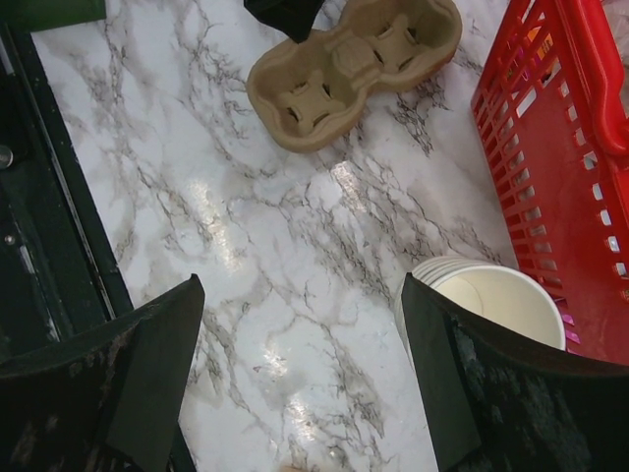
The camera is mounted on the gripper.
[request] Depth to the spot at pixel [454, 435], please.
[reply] 95 millimeters from the camera.
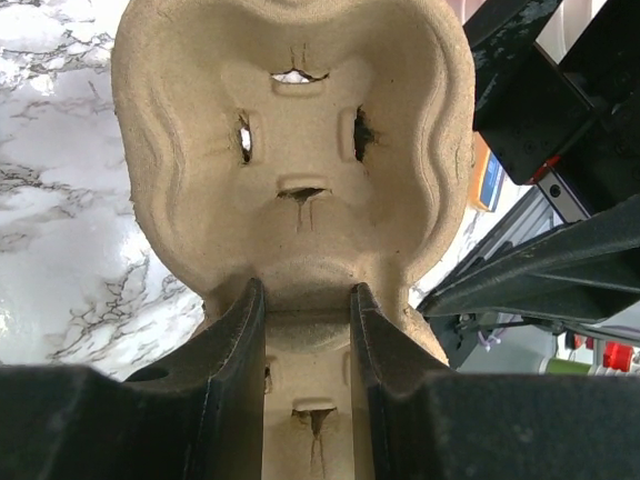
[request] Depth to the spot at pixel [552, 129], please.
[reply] 184 millimeters from the camera.
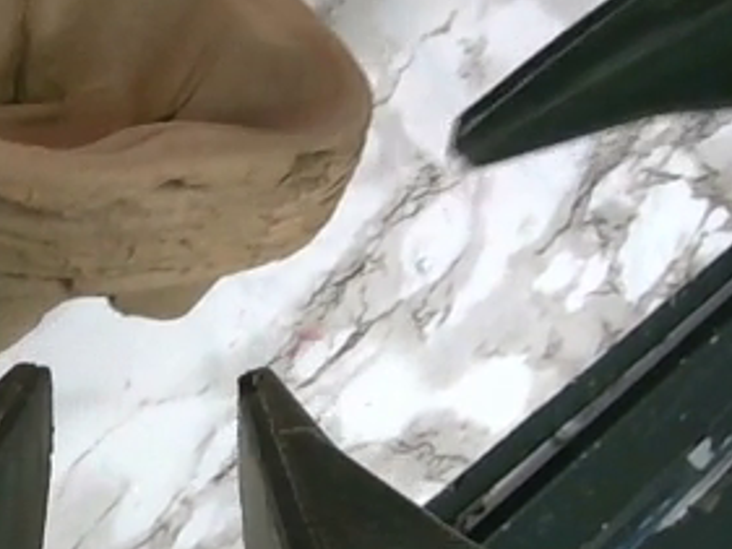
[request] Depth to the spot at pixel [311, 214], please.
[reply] 195 millimeters from the camera.
